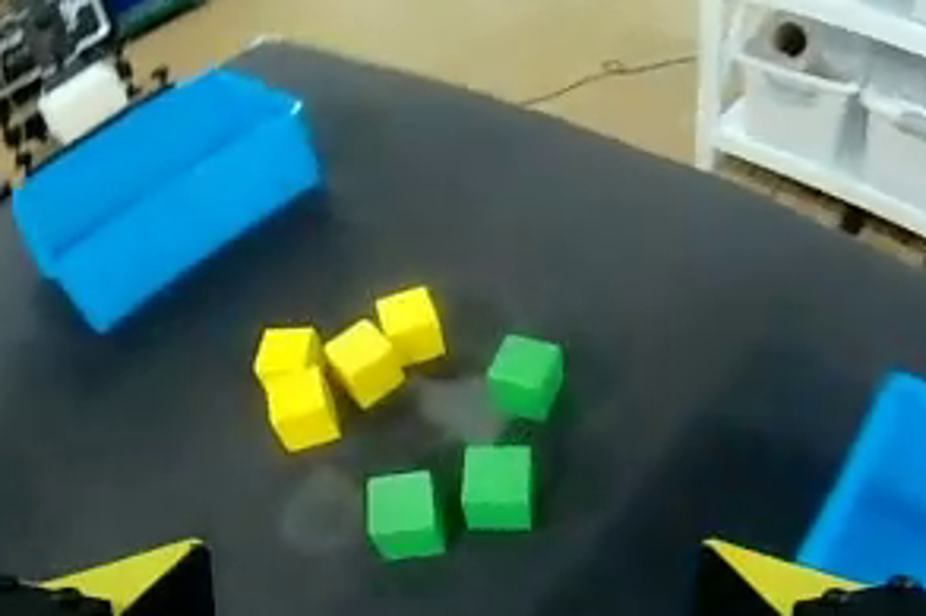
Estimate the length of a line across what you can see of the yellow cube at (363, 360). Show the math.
Real span ~ 4.1 cm
Endpoints: (344, 331), (386, 394)
Span in pixels = sqrt((386 - 344)**2 + (394 - 331)**2) = 76 px
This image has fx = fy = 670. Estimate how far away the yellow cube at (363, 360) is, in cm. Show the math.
Distance = focal length * real span / span in pixels = 670 * 4.1 / 76 = 36.1 cm
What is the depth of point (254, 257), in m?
0.471
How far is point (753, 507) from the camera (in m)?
0.293
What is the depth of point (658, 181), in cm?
46.9
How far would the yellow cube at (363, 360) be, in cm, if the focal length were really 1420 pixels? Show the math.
Distance = focal length * real span / span in pixels = 1420 * 4.1 / 76 = 76.6 cm
